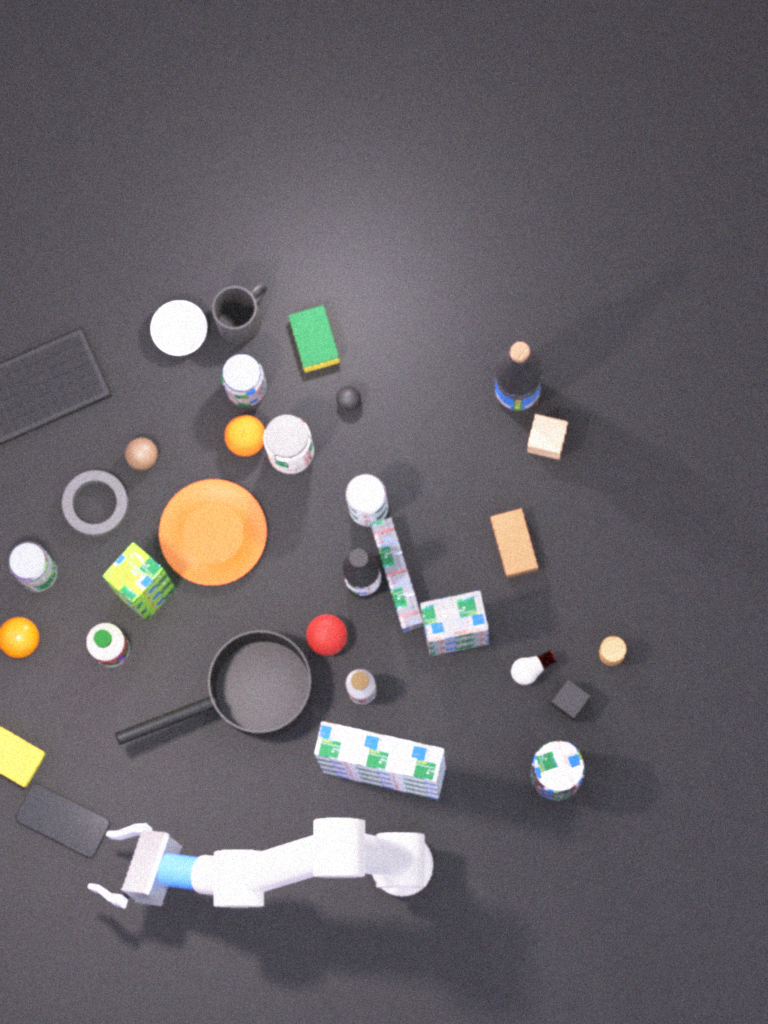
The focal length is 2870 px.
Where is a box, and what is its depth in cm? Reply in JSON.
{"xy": [455, 623], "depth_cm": 466.3}
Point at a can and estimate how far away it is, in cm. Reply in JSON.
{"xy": [32, 566], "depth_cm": 474.6}
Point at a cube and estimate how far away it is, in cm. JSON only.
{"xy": [570, 700], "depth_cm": 475.2}
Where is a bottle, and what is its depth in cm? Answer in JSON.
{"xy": [361, 686], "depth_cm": 469.0}
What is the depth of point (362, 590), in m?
4.75
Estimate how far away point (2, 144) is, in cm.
501.6
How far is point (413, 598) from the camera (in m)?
4.79
